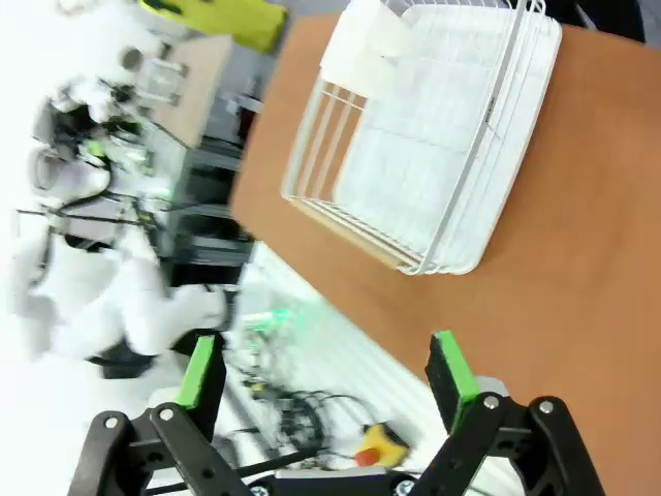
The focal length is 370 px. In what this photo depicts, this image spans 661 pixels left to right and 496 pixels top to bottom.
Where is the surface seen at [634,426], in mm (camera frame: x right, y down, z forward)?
(369, 208, 310)

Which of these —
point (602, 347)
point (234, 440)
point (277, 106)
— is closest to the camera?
point (602, 347)

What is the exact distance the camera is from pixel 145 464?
0.106 m

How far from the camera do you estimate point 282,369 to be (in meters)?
0.962

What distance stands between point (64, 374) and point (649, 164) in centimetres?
310.0

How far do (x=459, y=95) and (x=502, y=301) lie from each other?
1.053 ft

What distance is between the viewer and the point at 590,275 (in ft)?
1.255

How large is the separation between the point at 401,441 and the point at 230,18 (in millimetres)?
2486

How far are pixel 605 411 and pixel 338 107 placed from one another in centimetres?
71.5

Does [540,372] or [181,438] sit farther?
[540,372]

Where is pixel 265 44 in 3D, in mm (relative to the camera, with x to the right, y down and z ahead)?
(-452, -1457, 2285)

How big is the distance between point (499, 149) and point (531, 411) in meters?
0.454

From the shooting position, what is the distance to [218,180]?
2.015 m

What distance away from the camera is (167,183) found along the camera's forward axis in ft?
5.955

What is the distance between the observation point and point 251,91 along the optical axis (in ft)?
6.044

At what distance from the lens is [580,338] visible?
0.384 metres

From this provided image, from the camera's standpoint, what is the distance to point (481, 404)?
113 mm

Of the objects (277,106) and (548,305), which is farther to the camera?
(277,106)

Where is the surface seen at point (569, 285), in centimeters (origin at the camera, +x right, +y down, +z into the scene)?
(29.9, 3.8, 40.2)

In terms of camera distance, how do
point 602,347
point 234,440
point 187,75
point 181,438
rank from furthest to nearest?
point 187,75 → point 234,440 → point 602,347 → point 181,438

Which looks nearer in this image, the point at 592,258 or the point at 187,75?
the point at 592,258

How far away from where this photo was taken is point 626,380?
0.331 m

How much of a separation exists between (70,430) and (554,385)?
2.693 m
